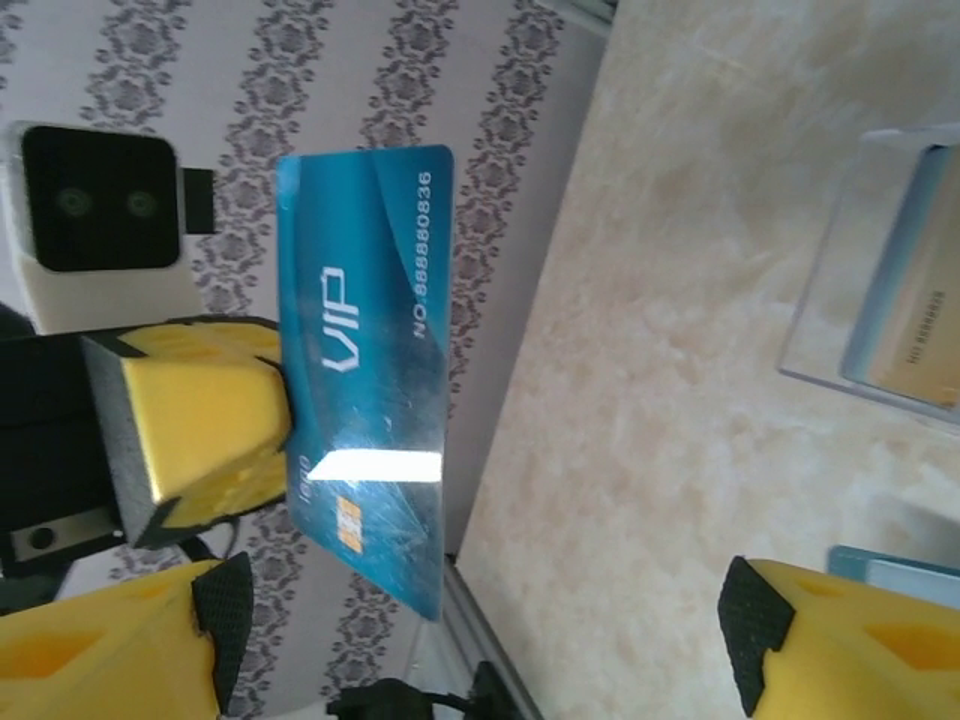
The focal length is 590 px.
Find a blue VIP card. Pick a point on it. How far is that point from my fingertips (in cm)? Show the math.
Where the fingertips would meet: at (484, 589), depth ≈ 9.3 cm
Blue VIP card: at (365, 216), depth ≈ 10.6 cm
Forward = object depth − fingertip depth = 10.6 − 9.3 = 1.3 cm
Right of the fingertips ≈ -2.1 cm
Down from the fingertips ≈ -6.2 cm
Distance = √(forward² + right² + down²) = √(1.3² + (-2.1)² + (-6.2)²) = 6.7 cm
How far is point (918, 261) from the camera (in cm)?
19.6
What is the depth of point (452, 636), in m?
0.652
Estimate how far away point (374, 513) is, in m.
0.117
